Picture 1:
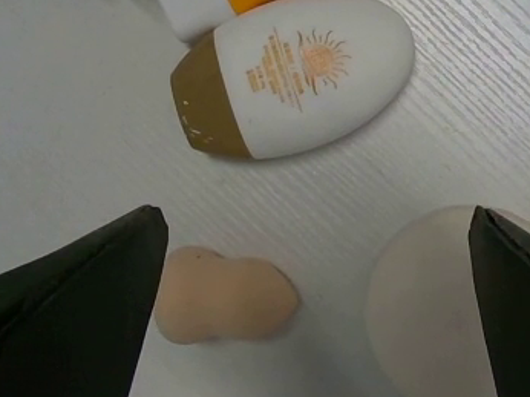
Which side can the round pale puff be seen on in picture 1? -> right
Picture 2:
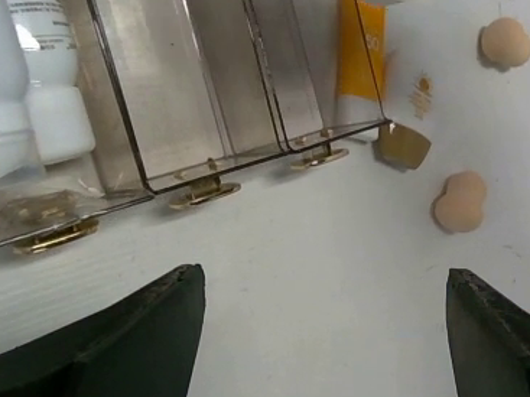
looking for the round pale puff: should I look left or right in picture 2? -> right
